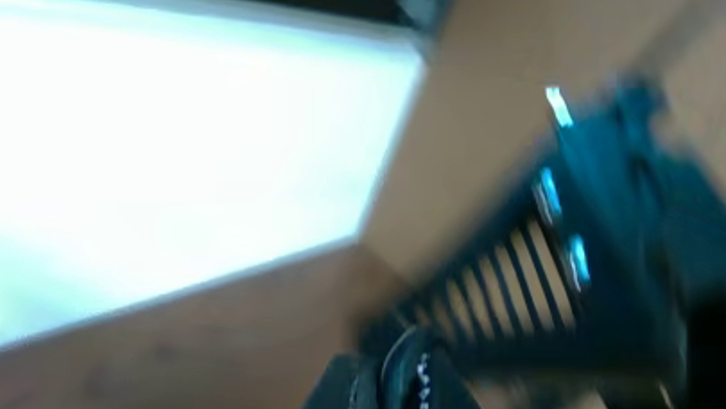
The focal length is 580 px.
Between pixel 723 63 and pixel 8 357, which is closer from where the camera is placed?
pixel 8 357

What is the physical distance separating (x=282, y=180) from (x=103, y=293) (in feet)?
0.893

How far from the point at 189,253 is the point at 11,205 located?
25.4 cm

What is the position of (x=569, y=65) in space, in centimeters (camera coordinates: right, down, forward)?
(29.3, -19.7, 80.5)

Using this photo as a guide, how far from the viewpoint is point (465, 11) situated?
88.7cm

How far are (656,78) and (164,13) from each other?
1.985ft

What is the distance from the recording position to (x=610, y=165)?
0.137 m

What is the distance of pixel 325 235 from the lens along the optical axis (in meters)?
1.015

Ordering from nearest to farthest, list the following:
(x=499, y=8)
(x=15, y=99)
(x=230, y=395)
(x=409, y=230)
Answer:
(x=15, y=99), (x=230, y=395), (x=499, y=8), (x=409, y=230)

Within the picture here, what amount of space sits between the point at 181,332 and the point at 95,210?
19.7cm

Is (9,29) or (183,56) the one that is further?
(183,56)

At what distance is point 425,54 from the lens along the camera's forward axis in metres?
0.942

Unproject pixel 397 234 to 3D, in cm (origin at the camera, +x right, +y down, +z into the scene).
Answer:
(6.2, 5.2, 104.1)

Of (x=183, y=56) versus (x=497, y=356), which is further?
(x=183, y=56)

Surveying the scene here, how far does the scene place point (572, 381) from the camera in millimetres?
122

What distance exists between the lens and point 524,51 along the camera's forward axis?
0.839 metres

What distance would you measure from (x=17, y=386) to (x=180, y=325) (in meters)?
0.189

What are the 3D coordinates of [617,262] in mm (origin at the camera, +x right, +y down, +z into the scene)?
(55, 13, 124)

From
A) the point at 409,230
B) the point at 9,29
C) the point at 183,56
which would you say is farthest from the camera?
the point at 409,230

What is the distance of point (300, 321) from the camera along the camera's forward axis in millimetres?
828

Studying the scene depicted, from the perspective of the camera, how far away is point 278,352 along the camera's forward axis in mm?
762

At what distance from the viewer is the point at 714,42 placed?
693 millimetres

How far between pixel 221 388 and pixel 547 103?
1.899 ft
